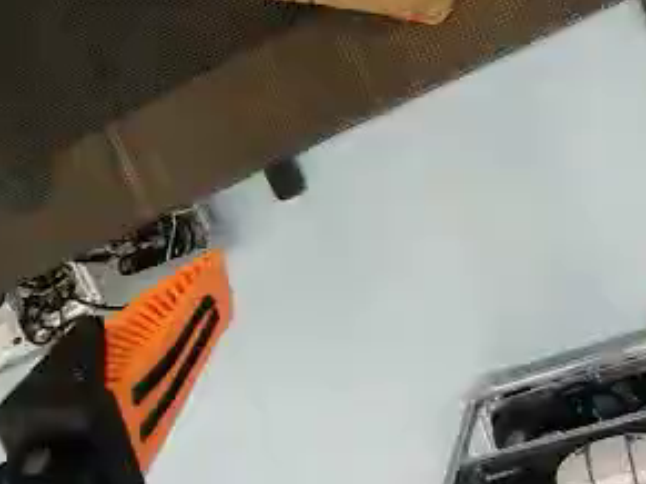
**Which is further off, the point at (438, 407) or the point at (3, 152)? Tell me briefly.**
That would be the point at (438, 407).

**Of the point at (598, 316) and the point at (342, 256), which sits deeper in the scene? Tell me briefly.**
That would be the point at (342, 256).

**Give me the range from the camera to the point at (389, 449). Tell me briefly.**
Around 4.3 feet.

**What's the depth of the point at (143, 18) in this frame? Tell me briefly.**
Close to 1.9 feet.

**How far is the point at (391, 327) from where the picture was taken? Tell me briefly.**
I'd estimate 4.1 feet.

**Tell me how far it is between the point at (3, 152) and the point at (342, 256). Tell me briefly.**
I'd say 2.3 feet.

